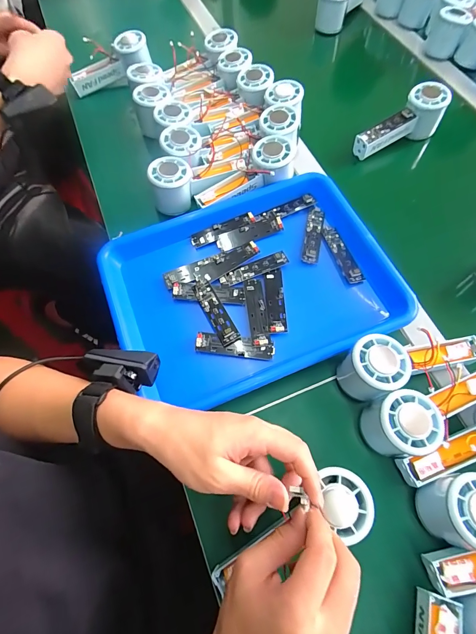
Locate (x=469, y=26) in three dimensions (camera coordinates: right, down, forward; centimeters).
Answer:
(40.1, -50.4, 57.4)

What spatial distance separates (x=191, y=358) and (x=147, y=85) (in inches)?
17.57

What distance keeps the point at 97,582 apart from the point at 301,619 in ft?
0.57

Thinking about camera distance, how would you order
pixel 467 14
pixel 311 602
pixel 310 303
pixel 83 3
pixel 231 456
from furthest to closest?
pixel 83 3 → pixel 467 14 → pixel 310 303 → pixel 231 456 → pixel 311 602

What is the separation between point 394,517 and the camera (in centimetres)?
33.4

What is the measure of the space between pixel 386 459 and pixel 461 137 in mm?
1129

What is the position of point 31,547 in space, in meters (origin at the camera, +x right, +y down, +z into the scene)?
(-0.140, 0.156, 0.225)

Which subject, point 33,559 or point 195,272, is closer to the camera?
point 33,559

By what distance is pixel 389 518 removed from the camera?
0.34m

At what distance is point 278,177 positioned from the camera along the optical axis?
46.9 centimetres

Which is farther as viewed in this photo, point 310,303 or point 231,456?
point 310,303

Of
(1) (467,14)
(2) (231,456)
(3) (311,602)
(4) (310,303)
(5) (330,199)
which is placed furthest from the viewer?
(1) (467,14)

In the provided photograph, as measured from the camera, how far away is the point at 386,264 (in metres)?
0.40

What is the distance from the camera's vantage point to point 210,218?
45.7 centimetres

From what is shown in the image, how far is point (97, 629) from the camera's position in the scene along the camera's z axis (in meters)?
0.25

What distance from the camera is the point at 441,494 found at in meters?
0.29

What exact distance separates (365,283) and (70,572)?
1.347ft

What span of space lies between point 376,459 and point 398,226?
2.505 feet

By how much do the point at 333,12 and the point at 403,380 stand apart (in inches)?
28.58

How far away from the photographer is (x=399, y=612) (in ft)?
0.97

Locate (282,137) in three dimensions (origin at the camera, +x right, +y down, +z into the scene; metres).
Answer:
(0.063, -0.253, 0.466)

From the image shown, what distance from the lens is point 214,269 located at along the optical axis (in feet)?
1.43

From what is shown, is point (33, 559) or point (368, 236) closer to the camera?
point (33, 559)
